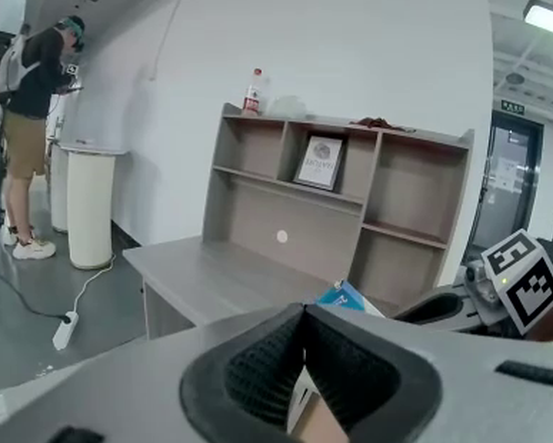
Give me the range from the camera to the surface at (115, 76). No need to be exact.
Depth: 63 inches.
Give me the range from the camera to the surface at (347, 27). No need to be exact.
Depth: 24 inches.
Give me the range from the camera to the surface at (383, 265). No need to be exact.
Depth: 26 inches.
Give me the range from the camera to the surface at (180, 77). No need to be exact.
Depth: 43 inches.
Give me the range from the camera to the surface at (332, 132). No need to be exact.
Depth: 26 inches.
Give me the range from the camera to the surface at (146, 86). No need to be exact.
Depth: 50 inches.
